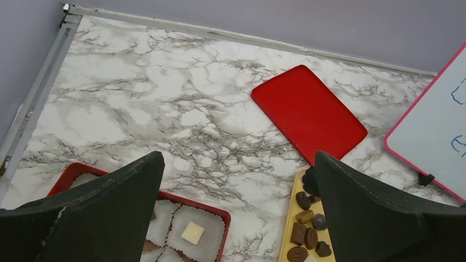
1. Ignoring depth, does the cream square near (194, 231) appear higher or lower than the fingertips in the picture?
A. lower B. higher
A
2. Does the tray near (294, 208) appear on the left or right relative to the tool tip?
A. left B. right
B
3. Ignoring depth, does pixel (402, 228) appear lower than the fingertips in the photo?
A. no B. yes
B
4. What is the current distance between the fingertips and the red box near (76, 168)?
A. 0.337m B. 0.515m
A
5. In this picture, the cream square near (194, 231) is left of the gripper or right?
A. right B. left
B
